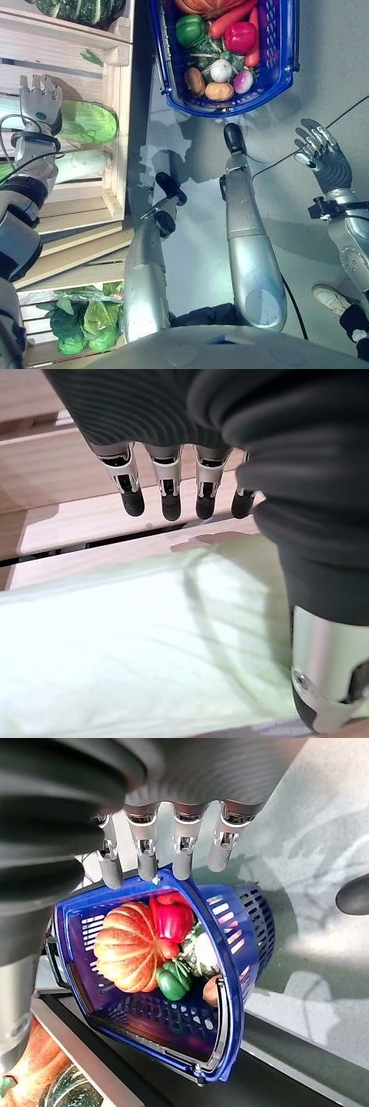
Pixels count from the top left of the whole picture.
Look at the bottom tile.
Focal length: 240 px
Estimate the real-world distance between the spot at <20, 928> and the spot at <322, 1007>.

74.0 cm

Estimate how far the spot at <114, 806> lies from the spot at <34, 1019> in the physical scene.

63.2 cm

From the camera's viewpoint, is the spot at <114, 806> closer in than the spot at <316, 1073>? (Y/N)

Y

